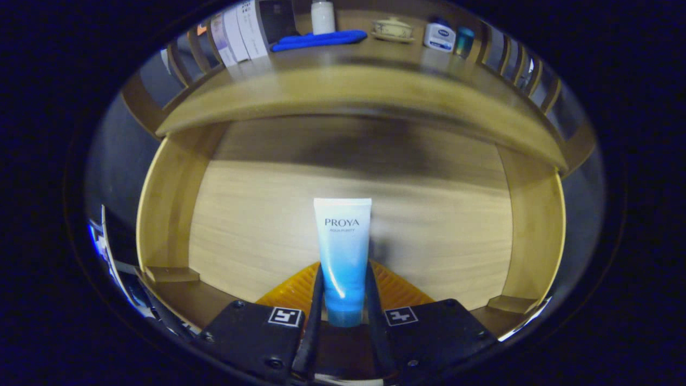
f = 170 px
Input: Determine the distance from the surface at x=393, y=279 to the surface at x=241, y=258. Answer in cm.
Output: 18.0 cm
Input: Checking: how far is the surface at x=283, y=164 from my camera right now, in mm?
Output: 220 mm
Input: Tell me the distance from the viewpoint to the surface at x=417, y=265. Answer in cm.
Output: 16.9 cm
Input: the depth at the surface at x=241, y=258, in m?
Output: 0.176 m
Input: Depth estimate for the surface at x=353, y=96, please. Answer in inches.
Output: 3.7 in
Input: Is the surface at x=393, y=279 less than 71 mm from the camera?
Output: No
